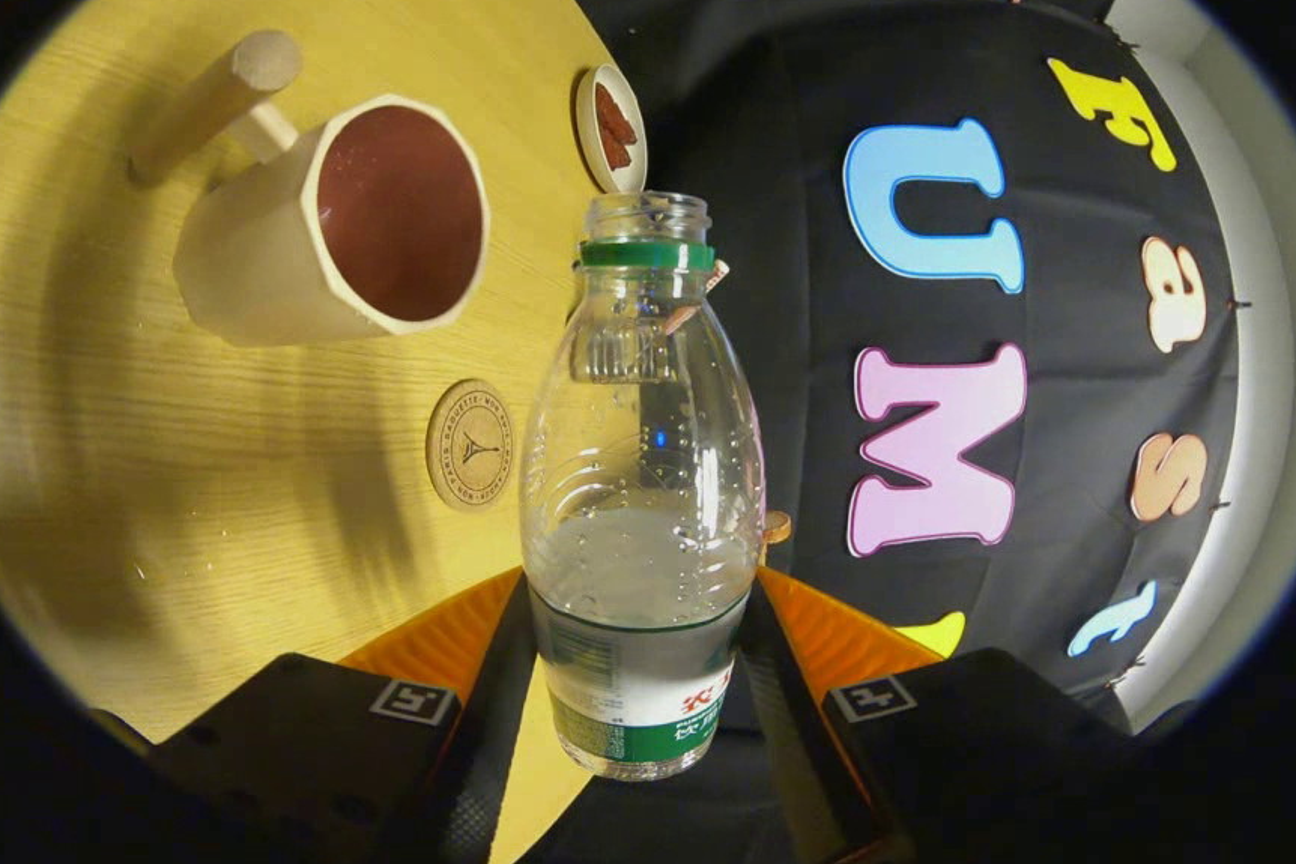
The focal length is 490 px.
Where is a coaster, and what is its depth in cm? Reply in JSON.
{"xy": [471, 445], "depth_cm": 28.3}
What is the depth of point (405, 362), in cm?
24.8
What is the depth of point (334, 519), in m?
0.184
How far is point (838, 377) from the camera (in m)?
0.656
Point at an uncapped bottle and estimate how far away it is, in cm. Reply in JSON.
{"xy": [642, 471], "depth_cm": 9.8}
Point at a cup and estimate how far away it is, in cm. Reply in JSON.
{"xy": [336, 221], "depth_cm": 16.2}
